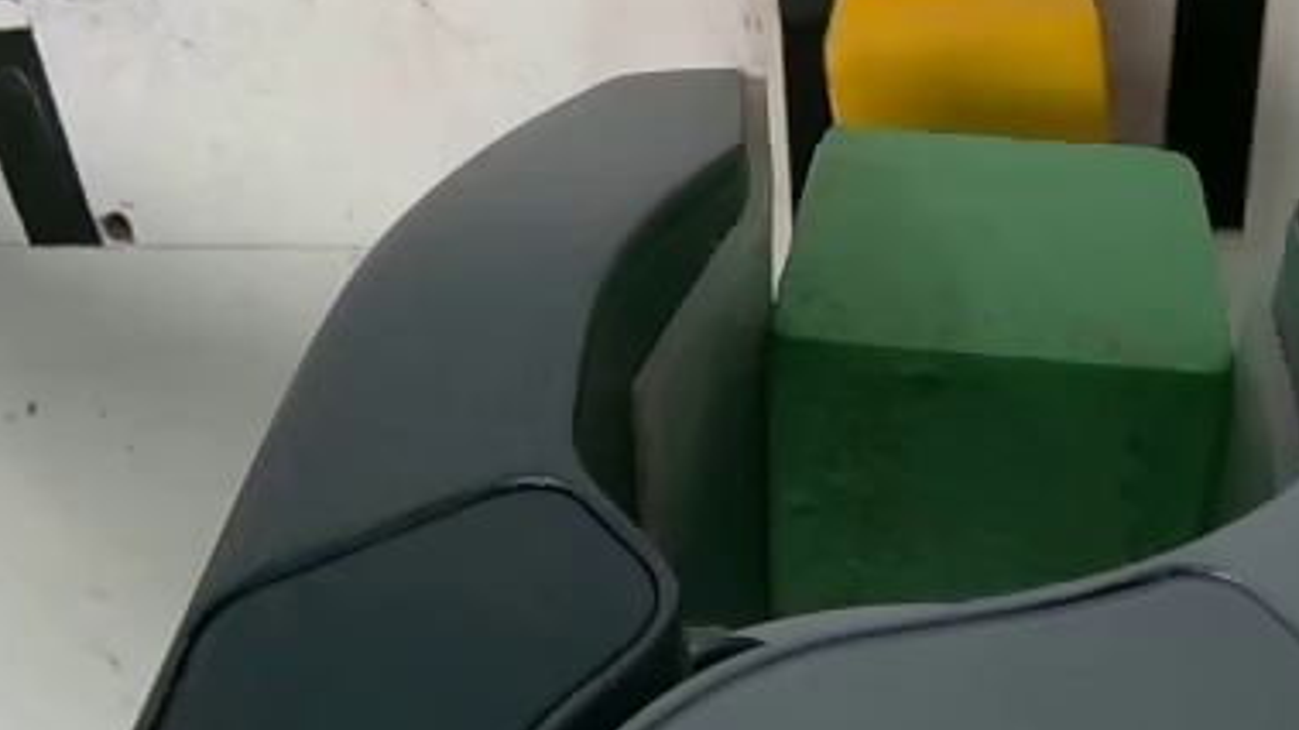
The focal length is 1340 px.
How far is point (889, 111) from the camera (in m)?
0.217
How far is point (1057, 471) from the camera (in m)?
0.110
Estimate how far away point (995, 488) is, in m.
0.112
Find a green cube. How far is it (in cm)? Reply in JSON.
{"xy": [923, 423], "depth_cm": 11.1}
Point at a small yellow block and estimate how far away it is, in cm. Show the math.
Position in the image: (985, 46)
Endpoints: (827, 46), (1101, 46)
Apparent size = 1101 - 827 = 274 px
Physical size: about 4.3 cm
Depth = focal length * physical size / apparent size = 1340 * 4.3 / 274 = 21.0 cm
